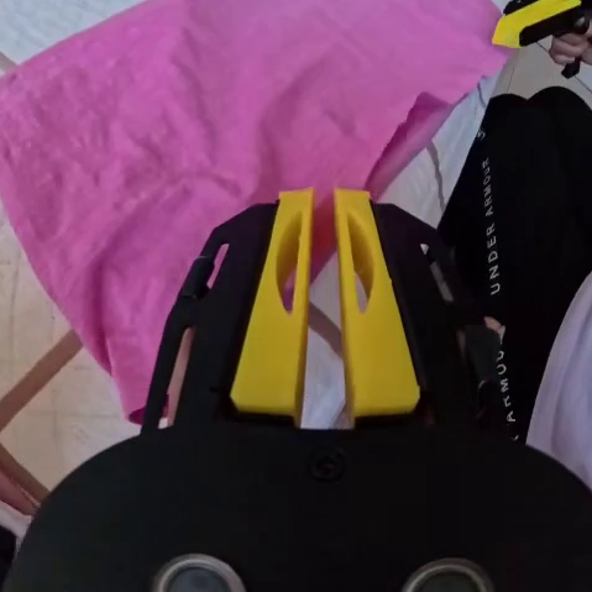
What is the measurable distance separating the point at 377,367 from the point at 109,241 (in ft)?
0.503

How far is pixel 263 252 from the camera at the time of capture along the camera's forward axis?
97mm

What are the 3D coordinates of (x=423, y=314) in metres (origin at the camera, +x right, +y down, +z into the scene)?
(0.030, 0.005, 0.080)

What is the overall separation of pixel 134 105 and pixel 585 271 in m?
0.465

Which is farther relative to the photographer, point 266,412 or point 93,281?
point 93,281

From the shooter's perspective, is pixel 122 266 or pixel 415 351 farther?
pixel 122 266

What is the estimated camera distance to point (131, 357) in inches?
6.41

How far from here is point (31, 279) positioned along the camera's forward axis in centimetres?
17.5

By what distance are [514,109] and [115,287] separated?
0.559 meters

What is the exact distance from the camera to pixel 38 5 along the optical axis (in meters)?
0.216

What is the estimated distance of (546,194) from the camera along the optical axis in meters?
0.355

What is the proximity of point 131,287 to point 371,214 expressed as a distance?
126 mm

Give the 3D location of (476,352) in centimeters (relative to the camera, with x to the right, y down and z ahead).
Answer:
(4.0, 1.5, 7.3)

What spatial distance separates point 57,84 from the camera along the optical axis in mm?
177

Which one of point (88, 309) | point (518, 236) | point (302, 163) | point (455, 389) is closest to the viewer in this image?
point (455, 389)

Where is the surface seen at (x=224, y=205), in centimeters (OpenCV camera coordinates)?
(-4.0, -4.9, 18.6)

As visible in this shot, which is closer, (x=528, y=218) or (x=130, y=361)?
(x=130, y=361)

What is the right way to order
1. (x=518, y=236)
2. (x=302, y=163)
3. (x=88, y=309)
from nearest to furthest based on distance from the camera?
(x=88, y=309), (x=302, y=163), (x=518, y=236)

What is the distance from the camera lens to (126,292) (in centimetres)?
16.7

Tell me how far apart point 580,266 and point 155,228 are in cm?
42.0

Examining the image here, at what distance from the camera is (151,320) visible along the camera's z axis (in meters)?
0.166

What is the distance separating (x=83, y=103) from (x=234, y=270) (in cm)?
19.4

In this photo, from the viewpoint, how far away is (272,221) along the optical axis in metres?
0.105
